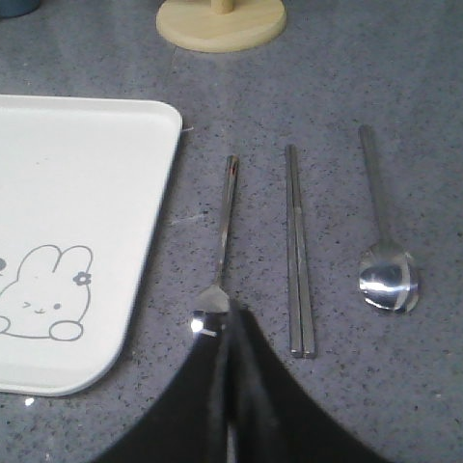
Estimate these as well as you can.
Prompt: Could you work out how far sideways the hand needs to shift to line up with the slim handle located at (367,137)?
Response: Right by 11.6 cm

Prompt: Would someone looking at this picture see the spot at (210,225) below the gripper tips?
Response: No

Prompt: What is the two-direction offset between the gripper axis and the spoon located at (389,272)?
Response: Right by 10.3 cm; down by 6.8 cm

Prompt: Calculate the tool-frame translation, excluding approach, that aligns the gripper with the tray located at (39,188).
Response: Left by 14.7 cm; down by 3.6 cm

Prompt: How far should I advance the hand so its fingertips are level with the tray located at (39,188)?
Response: 25.8 cm

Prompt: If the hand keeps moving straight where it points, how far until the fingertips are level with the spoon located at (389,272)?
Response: 17.7 cm

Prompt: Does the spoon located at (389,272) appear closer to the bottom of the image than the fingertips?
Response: No

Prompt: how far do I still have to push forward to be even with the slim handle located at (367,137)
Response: 30.0 cm

